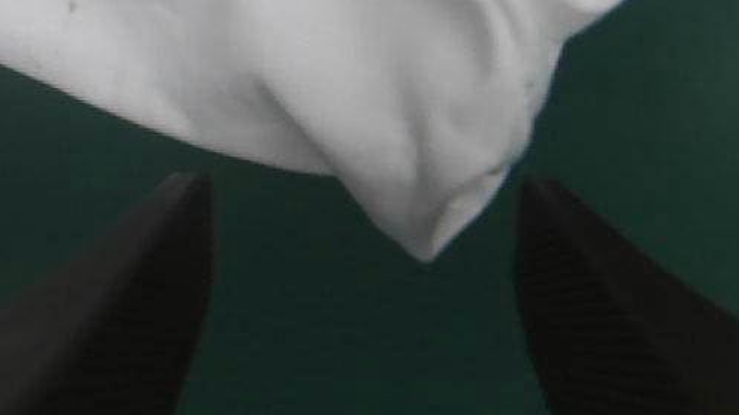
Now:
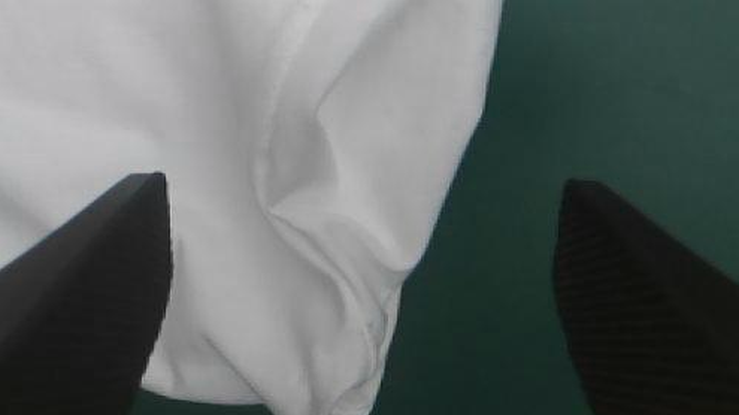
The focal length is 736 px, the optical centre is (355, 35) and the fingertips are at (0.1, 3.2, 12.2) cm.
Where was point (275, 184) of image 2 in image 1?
out of view
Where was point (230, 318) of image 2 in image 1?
[296, 57]
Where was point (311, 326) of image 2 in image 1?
[430, 79]
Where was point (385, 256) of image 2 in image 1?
out of view
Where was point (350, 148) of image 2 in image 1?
out of view
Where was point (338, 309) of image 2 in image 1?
[480, 54]
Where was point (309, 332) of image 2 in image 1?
[426, 87]
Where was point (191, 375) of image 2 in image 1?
[234, 129]
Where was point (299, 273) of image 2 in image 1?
out of view
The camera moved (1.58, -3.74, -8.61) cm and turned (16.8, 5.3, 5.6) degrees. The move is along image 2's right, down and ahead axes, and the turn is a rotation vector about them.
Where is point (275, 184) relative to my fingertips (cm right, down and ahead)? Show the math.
In image 1: out of view, so can't triangulate
Estimated depth ≈ 20.4 cm
Right of the camera = (x − centre x) × depth ÷ focal length = (275 − 355) × 20.4 ÷ 736 = -2.2 cm
Down from the camera = (y − centre y) × depth ÷ focal length = (184 − 35) × 20.4 ÷ 736 = 4.1 cm
Offset = (right, down, depth) − fingertips = (-2.2, 4.1, 20.4) − (0.1, 3.2, 12.2) = (-2.3, 0.9, 8.2) cm
Would closing now pinch that exact spot? no
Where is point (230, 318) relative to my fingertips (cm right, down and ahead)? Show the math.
In image 1: (296, 57)
Lens distortion: small, but the parallax is too slight for a reliable depth
Estimated depth ≈ 21.5 cm
Right of the camera = (x − centre x) × depth ÷ focal length = (230 − 355) × 21.5 ÷ 736 = -3.7 cm
Down from the camera = (y − centre y) × depth ÷ focal length = (318 − 35) × 21.5 ÷ 736 = 8.3 cm
Offset = (right, down, depth) − fingertips = (-3.7, 8.3, 21.5) − (0.1, 3.2, 12.2) = (-3.8, 5.1, 9.3) cm
Would closing now pinch that exact spot? no
